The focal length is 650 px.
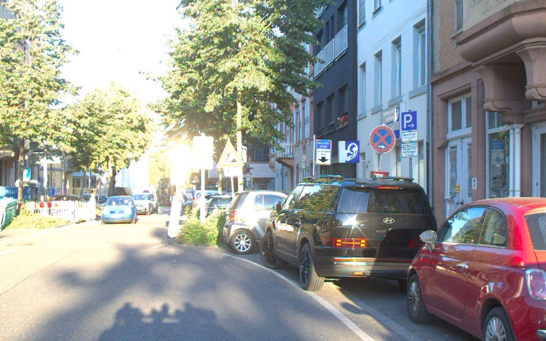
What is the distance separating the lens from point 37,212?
3127 cm

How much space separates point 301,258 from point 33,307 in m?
4.31

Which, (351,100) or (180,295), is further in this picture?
(351,100)

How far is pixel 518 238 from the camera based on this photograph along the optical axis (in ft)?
19.0

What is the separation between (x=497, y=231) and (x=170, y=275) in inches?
258

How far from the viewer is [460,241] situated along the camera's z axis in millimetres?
6894

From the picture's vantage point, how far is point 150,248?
56.1 feet

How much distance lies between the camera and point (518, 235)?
228 inches

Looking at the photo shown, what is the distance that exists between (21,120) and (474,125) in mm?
20004

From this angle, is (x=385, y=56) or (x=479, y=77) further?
(x=385, y=56)

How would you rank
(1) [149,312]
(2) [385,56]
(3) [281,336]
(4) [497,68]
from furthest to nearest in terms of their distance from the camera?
1. (2) [385,56]
2. (4) [497,68]
3. (1) [149,312]
4. (3) [281,336]

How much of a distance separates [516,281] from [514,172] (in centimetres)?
845

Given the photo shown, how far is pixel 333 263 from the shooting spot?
9.34 meters

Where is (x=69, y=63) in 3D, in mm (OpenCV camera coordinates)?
(-9549, -4811, 30034)

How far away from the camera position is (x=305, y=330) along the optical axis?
7.20 m

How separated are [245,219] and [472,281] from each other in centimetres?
1026

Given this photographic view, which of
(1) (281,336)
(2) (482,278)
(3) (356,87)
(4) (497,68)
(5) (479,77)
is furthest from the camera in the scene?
(3) (356,87)

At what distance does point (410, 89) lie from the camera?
2065cm

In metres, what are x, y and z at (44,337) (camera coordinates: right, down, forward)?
(-2.40, 1.67, 6.62)

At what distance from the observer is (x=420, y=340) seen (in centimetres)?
689

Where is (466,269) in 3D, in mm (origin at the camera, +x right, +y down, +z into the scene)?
(1919, 938, 6520)

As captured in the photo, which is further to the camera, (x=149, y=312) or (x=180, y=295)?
(x=180, y=295)

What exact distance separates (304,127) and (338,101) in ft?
34.3
